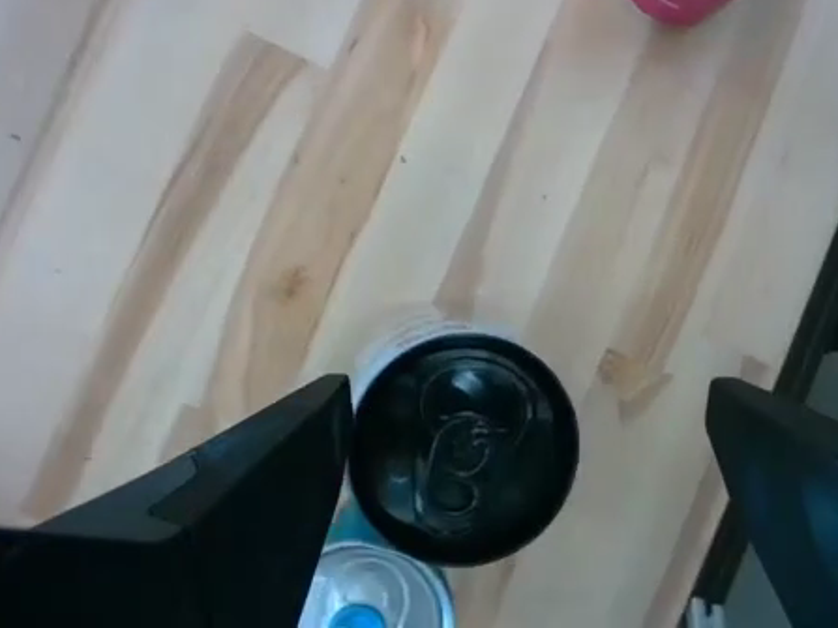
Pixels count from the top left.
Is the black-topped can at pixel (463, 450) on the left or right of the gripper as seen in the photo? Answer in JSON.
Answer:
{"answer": "left"}
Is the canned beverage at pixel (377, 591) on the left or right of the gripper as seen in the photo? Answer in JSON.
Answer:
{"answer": "left"}
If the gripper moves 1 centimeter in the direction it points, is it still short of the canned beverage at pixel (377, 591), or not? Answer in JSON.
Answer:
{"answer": true}
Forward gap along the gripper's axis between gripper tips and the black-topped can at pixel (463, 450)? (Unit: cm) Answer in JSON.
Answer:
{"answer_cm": 2.1}
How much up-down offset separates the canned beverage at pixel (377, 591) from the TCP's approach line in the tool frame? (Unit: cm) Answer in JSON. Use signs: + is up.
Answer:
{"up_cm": -7.3}
